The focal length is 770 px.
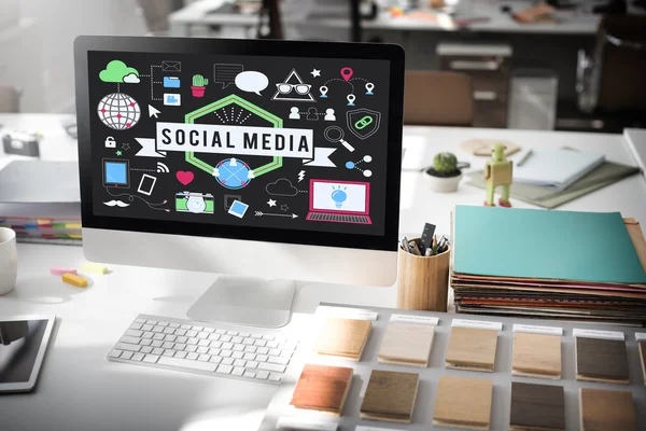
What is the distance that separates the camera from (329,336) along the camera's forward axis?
1257 mm

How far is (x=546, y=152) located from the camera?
2217mm

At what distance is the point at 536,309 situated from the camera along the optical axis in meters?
1.34

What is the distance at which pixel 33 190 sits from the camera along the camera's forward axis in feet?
5.81

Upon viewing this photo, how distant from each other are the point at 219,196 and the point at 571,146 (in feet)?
4.52

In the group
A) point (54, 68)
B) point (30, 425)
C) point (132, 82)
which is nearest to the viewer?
point (30, 425)

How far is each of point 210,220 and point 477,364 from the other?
0.53 meters

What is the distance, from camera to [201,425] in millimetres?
1135

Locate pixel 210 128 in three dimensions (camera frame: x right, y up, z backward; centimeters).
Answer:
(-20, 15, -134)

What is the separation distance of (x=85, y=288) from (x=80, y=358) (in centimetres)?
27

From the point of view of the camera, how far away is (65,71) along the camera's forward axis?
3.63 meters

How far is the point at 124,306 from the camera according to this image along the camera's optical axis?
4.84ft

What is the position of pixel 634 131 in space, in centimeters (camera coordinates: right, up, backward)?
(96, 26, -237)

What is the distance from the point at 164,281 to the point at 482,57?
3564 millimetres

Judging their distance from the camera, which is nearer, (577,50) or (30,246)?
(30,246)

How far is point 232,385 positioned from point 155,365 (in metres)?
0.14

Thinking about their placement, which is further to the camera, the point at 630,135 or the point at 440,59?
the point at 440,59

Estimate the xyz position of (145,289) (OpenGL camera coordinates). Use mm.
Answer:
(-354, -148, -1540)

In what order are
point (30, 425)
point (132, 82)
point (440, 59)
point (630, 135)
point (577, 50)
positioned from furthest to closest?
point (577, 50) → point (440, 59) → point (630, 135) → point (132, 82) → point (30, 425)

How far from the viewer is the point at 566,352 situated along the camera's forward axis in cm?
121

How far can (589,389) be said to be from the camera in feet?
3.66

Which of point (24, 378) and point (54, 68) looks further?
point (54, 68)

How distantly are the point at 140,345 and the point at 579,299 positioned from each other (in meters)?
0.76
